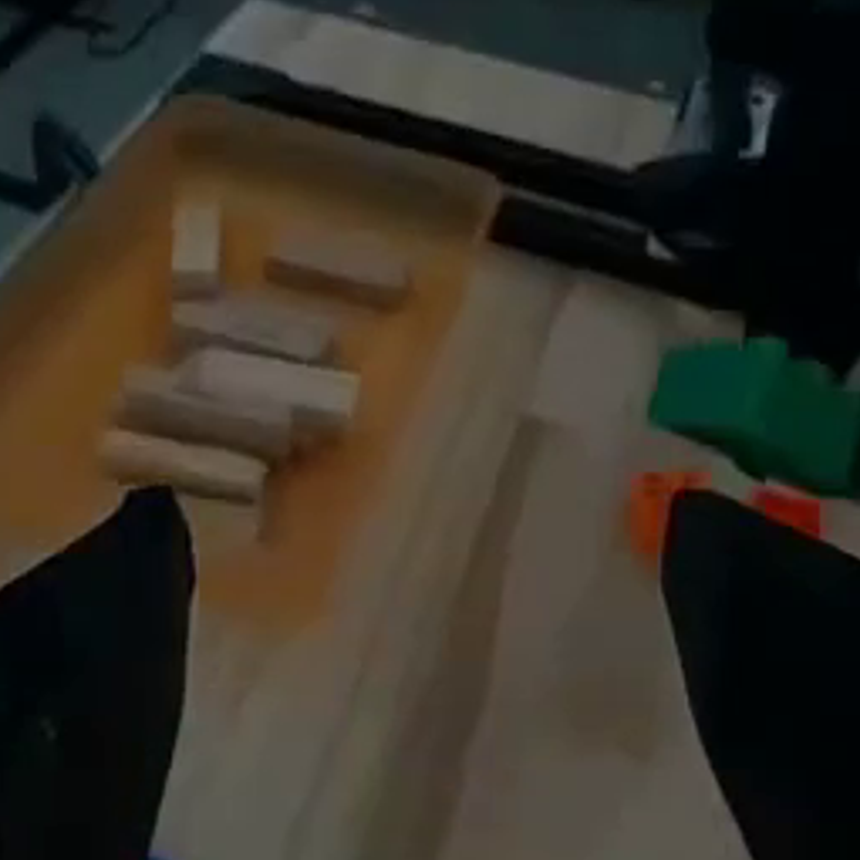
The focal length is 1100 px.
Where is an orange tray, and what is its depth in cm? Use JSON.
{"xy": [15, 386], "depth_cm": 51.2}
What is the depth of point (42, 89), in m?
2.107
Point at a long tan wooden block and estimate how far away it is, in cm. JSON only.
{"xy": [224, 372], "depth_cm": 49.2}
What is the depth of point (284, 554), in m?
0.469
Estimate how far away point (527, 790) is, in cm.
40.6
